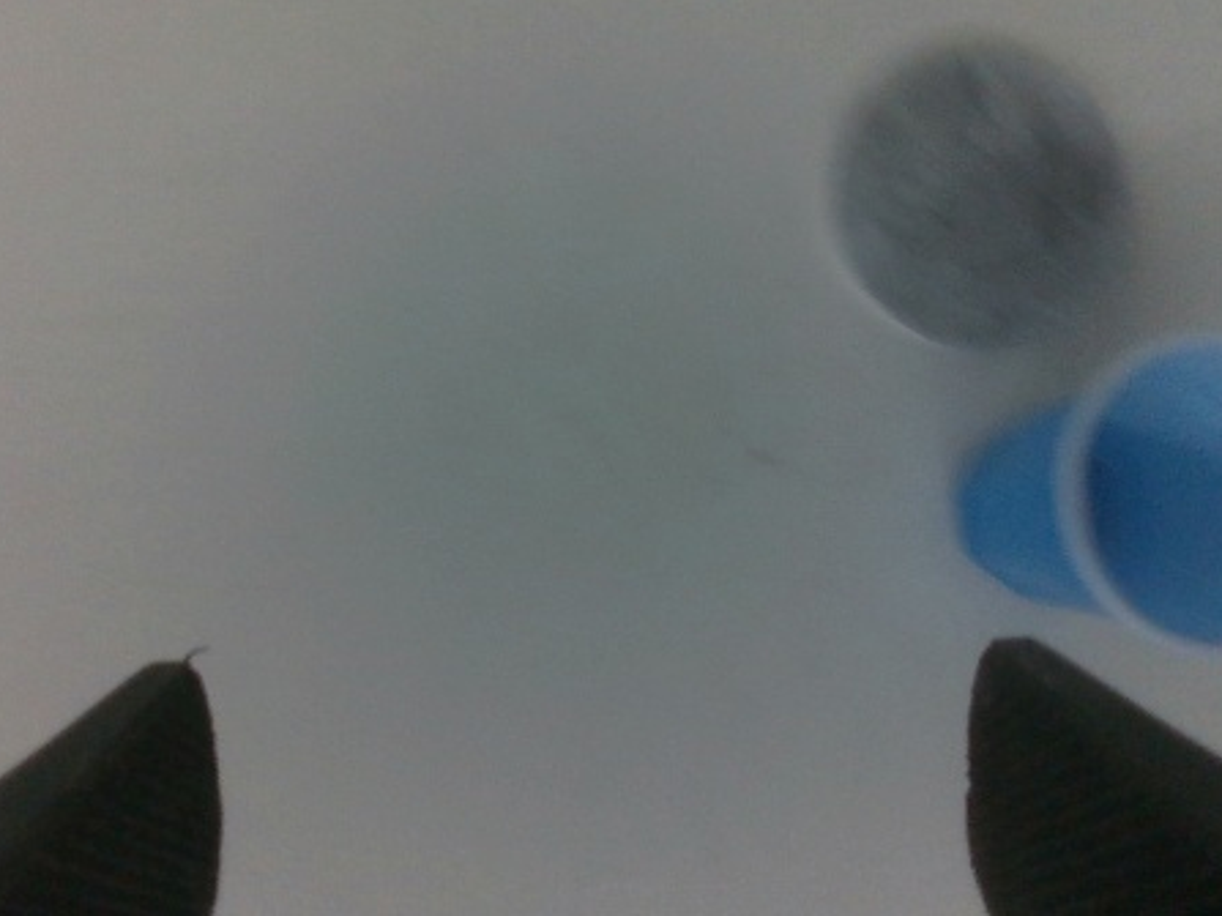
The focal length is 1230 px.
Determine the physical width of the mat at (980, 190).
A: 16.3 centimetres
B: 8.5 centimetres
B
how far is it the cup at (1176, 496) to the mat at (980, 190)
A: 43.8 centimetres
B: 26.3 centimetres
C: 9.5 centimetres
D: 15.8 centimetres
C
